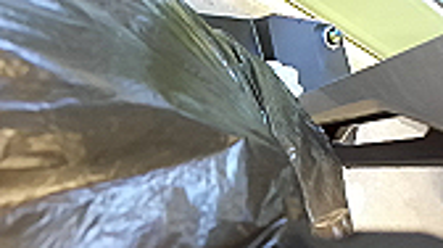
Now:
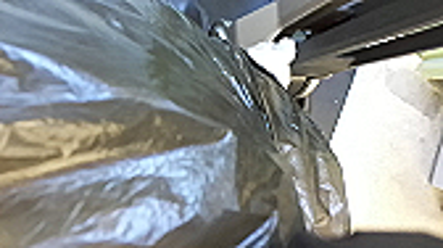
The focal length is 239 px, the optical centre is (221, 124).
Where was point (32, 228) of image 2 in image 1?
out of view
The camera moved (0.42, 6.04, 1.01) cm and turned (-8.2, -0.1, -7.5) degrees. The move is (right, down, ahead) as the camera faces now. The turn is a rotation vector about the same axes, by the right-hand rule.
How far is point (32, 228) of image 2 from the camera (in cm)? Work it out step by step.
In image 1: out of view, so can't triangulate
Depth by eye ≈ 7.8 cm
